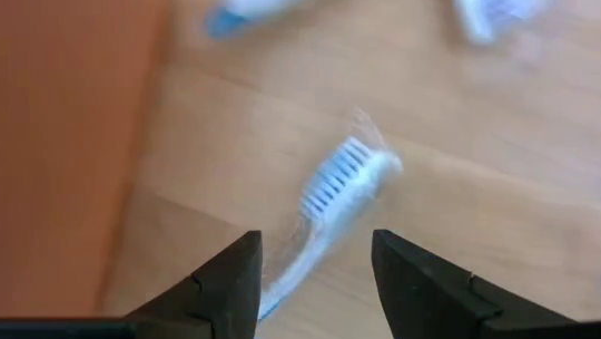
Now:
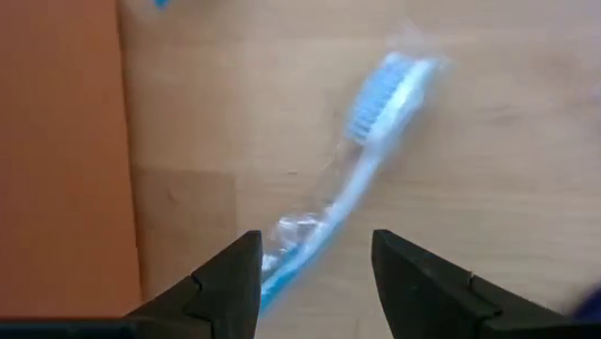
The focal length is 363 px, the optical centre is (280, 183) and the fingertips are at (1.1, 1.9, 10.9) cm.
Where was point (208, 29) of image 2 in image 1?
[242, 71]
